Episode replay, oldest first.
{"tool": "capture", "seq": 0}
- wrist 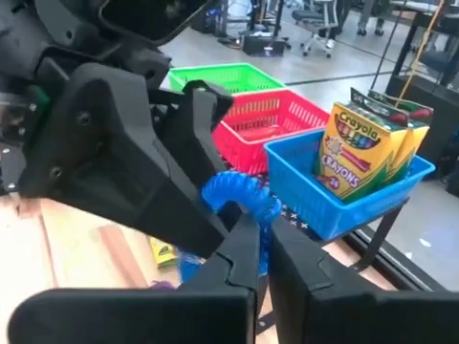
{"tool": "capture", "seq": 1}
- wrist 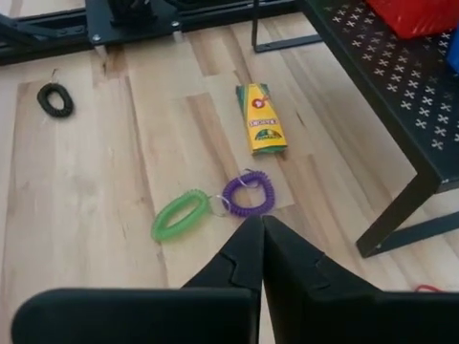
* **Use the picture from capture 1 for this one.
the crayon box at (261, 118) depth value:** 344 mm
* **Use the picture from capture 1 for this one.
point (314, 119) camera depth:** 364 mm
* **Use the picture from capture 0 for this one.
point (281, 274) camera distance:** 78 mm
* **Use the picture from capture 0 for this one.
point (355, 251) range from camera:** 467 mm
